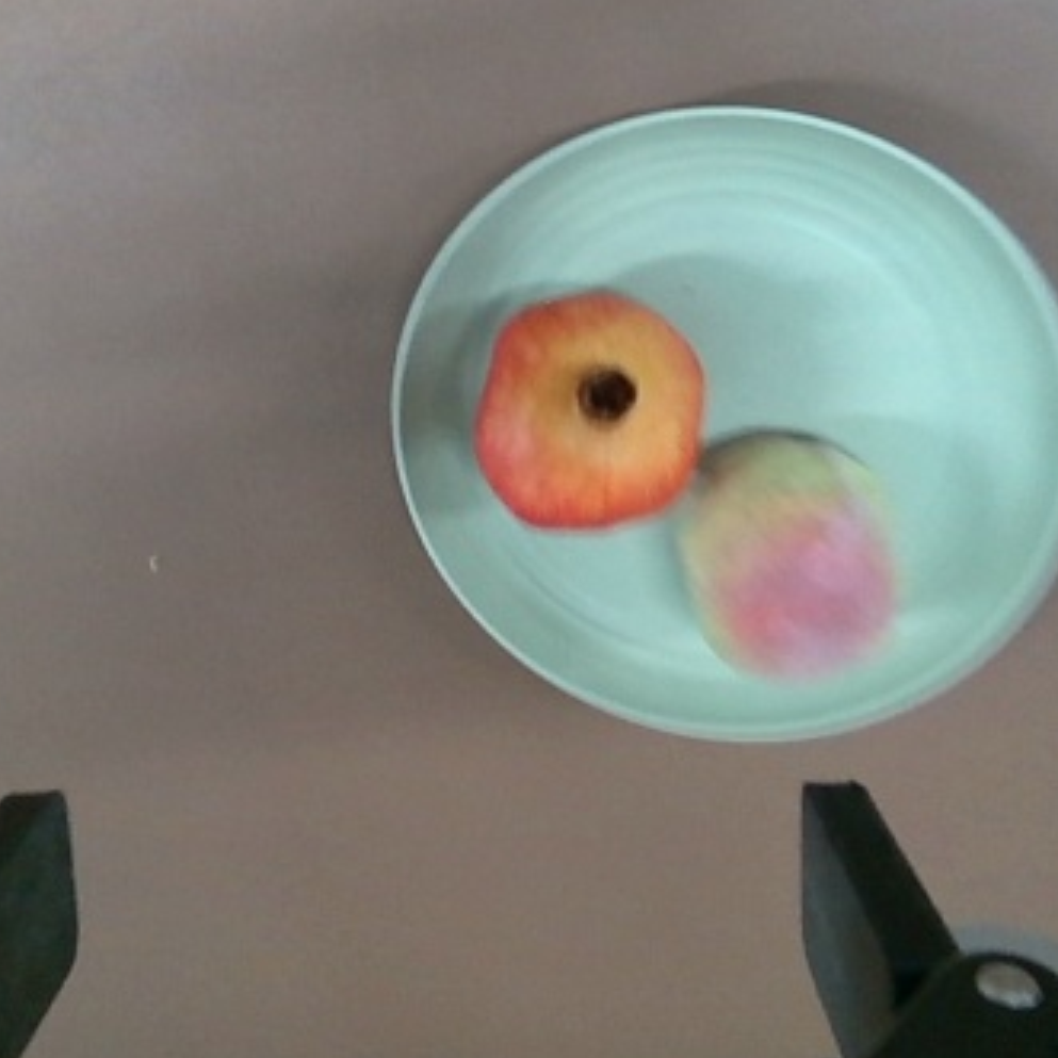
### Width of the apple @ (592,391) please. I need it in mm.
67 mm

### Find the distance between the pale green plate and the camera. I need it in mm.
401 mm

### How far off is the apple @ (592,391) from whoever took this picture? I need it in mm.
359 mm

